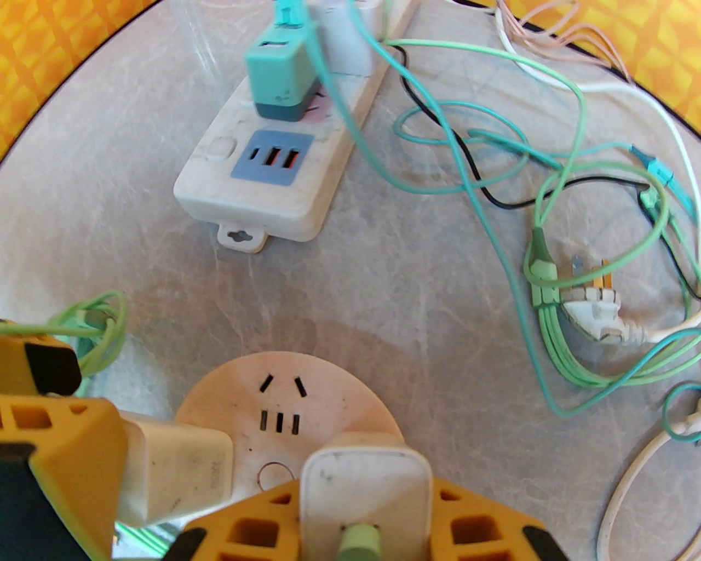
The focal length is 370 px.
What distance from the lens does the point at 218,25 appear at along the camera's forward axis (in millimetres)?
274

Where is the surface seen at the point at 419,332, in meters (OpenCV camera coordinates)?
(0.031, 0.015, 0.167)

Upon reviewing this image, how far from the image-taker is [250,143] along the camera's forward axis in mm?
170

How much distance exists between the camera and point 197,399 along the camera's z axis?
5.20 inches

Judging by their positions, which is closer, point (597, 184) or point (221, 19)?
point (597, 184)

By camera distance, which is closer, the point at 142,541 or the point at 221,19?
the point at 142,541

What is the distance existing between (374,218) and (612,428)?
17.0 cm

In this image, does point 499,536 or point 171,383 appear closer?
point 499,536

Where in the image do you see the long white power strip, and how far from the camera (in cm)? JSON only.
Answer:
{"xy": [295, 181], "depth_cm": 16.0}

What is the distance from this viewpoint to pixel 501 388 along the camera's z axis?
15.6 centimetres

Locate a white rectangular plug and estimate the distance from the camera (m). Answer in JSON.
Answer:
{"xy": [363, 482], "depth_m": 0.063}

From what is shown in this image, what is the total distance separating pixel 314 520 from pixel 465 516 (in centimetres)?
3.3

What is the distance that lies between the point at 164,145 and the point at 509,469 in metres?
0.287

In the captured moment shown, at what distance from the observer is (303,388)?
5.14 inches

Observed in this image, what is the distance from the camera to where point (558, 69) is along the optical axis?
22.7 centimetres

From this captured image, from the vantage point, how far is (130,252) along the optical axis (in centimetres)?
19.2

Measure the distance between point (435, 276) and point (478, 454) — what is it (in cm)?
8.7

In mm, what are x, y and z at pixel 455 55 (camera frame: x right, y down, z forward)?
(82, -191, 231)

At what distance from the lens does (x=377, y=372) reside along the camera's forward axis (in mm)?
162
